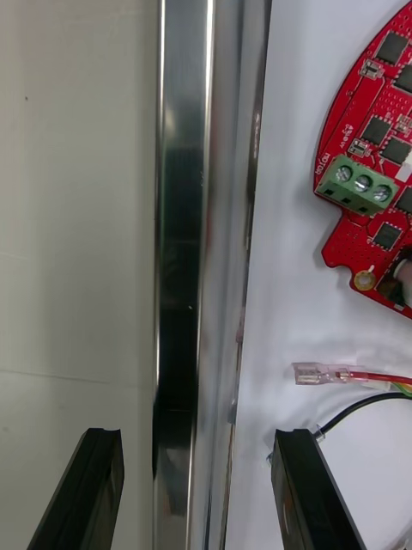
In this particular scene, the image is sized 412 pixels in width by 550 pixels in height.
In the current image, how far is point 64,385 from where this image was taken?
12.3 cm

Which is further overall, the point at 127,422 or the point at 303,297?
the point at 127,422

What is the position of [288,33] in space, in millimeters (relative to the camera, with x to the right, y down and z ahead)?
(23, -61, 85)

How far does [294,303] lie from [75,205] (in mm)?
74

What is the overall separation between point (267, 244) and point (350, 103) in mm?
42

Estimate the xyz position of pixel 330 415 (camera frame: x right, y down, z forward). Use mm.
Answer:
(45, 49, 116)

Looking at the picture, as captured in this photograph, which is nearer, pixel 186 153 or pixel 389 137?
pixel 186 153

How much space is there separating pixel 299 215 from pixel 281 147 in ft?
0.064

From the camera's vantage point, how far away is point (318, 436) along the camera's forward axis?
0.372 ft

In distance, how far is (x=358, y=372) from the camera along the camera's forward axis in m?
0.107

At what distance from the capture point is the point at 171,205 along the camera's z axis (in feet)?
0.228

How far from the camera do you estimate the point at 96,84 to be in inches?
3.70

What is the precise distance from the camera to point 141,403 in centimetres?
12.3

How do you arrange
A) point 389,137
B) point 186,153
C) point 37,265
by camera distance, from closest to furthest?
point 186,153 < point 389,137 < point 37,265

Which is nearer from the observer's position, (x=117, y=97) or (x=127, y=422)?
(x=117, y=97)

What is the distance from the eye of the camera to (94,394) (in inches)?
4.86

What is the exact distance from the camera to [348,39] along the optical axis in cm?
8.5

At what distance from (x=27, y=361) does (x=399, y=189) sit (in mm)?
131

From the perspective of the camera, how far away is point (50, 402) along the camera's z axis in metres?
0.126

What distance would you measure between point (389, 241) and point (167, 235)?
6.2 cm

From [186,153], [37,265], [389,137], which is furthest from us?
[37,265]

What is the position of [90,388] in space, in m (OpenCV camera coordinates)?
(-0.039, 0.041, 0.123)

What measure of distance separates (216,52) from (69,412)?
12.4cm
